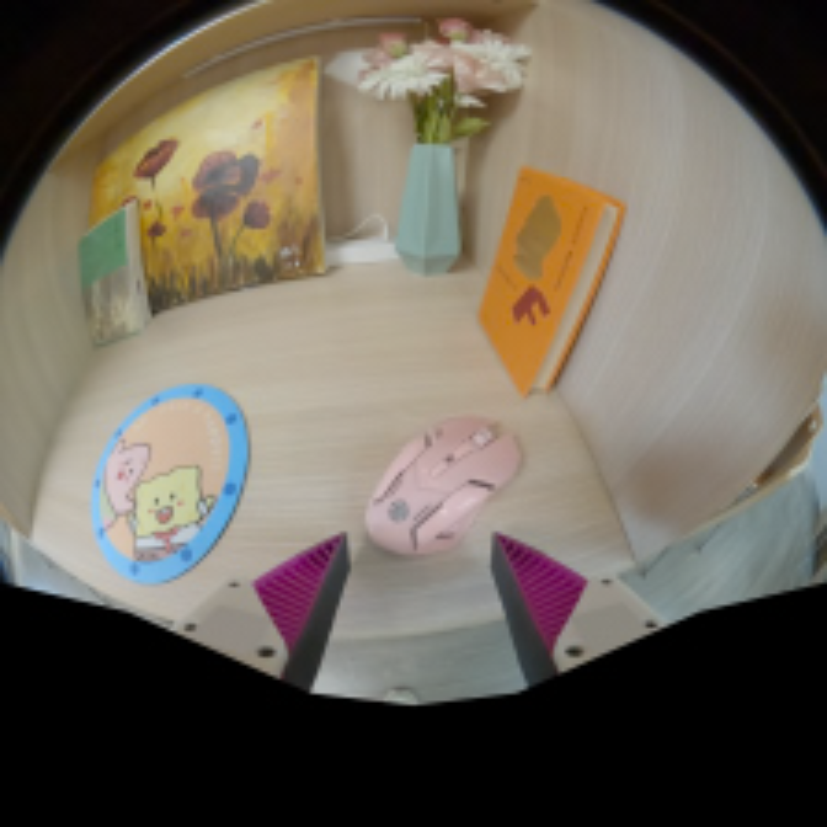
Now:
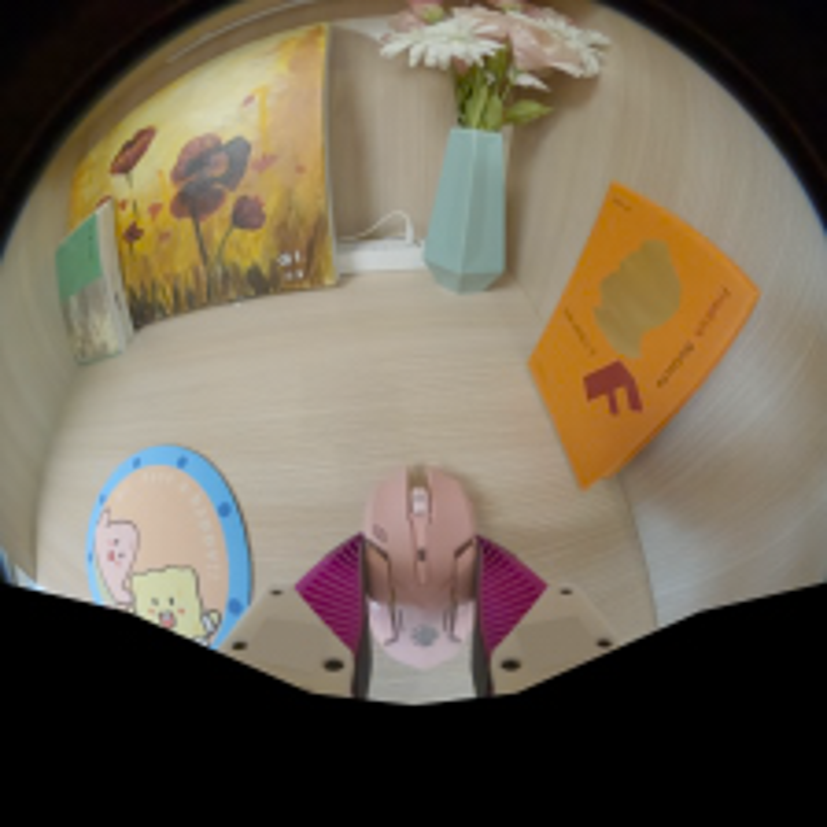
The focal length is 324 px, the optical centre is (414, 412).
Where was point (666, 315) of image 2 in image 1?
[554, 241]
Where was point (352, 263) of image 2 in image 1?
[339, 257]
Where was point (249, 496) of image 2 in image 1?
[252, 409]
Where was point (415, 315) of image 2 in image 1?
[388, 291]
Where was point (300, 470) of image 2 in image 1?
[295, 388]
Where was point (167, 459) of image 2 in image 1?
[184, 393]
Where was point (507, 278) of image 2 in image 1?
[465, 262]
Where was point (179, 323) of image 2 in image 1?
[192, 307]
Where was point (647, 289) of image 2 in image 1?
[542, 229]
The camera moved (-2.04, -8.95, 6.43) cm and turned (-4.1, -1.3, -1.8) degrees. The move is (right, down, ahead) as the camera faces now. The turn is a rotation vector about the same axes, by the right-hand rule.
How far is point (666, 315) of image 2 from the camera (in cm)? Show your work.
Match in image 1: (554, 241)
Lens distortion: too large to triangulate
Depth ≈ 12.8 cm
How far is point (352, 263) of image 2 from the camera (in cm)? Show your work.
Match in image 1: (339, 257)
Lens distortion: too large to triangulate
Depth ≈ 38.2 cm
